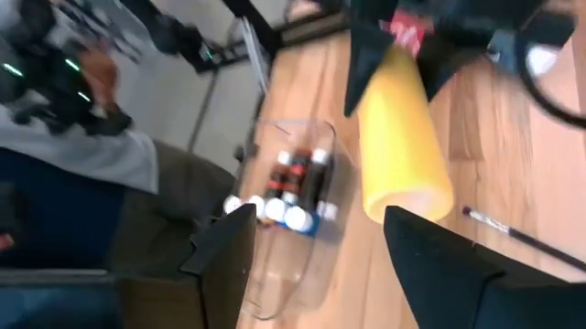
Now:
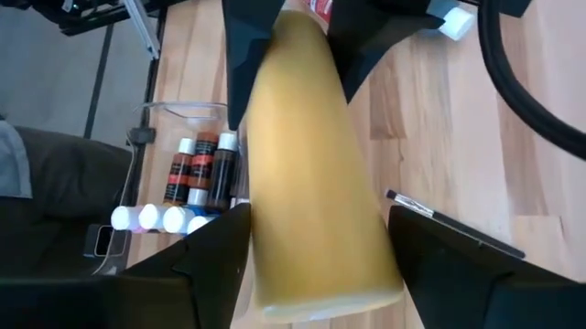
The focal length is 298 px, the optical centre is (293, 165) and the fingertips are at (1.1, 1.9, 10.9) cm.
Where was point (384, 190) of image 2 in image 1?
[460, 206]
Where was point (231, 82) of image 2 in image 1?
[352, 84]
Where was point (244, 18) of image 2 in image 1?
[368, 45]
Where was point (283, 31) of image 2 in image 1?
[388, 57]
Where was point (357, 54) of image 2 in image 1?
[438, 72]
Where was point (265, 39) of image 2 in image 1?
[376, 60]
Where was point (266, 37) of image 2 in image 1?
[378, 59]
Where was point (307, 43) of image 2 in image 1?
[404, 65]
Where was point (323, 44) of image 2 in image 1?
[415, 67]
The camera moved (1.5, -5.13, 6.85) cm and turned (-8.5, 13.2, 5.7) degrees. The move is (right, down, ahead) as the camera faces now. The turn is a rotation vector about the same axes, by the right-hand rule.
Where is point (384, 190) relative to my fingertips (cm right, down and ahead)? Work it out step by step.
Match in image 1: (460, 206)
Lens distortion: small
Without the rotation = (460, 206) rotated by (8.5, -13.2, -5.7) degrees = (379, 148)
Parallax in y = 148 − 190 = -42 px
Pixels from centre = 148 − 165 = -17 px
Depth = (focal length × move down − pixels from centre × move ahead) ÷ parallax = (298 × (-5.13) − (-17) × 6.85) ÷ (-42) = (-1528.74 − (-116.45)) ÷ (-42) = -1412.29 ÷ (-42) = 33.6 cm
Right of the camera = (x − centre x) × depth ÷ focal length = (384 − 293) × 33.6 ÷ 298 = 10.3 cm
Down from the camera = (y − centre y) × depth ÷ focal length = (190 − 165) × 33.6 ÷ 298 = 2.8 cm
From the fingertips = (right, down, depth) − fingertips = (10.3, 2.8, 33.6) − (1.1, 1.9, 10.9) = (9.2, 0.9, 22.7) cm
Is that point where the fingertips would close? no
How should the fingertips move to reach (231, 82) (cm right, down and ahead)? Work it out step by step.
Match in image 1: (352, 84)
Lens distortion: small
Without the rotation = (352, 84) rotated by (8.5, -13.2, -5.7) degrees = (273, 33)
Parallax in y = 33 − 82 = -49 px
Pixels from centre = 33 − 165 = -132 px
Depth = (focal length × move down − pixels from centre × move ahead) ÷ parallax = (298 × (-5.13) − (-132) × 6.85) ÷ (-49) = (-1528.74 − (-904.2)) ÷ (-49) = -624.54 ÷ (-49) = 12.7 cm
Right of the camera = (x − centre x) × depth ÷ focal length = (231 − 293) × 12.7 ÷ 298 = -2.6 cm
Down from the camera = (y − centre y) × depth ÷ focal length = (82 − 165) × 12.7 ÷ 298 = -3.5 cm
From the fingertips = (right, down, depth) − fingertips = (-2.6, -3.5, 12.7) − (1.1, 1.9, 10.9) = (-3.7, -5.4, 1.8) cm
Is that point where the fingertips would close? no
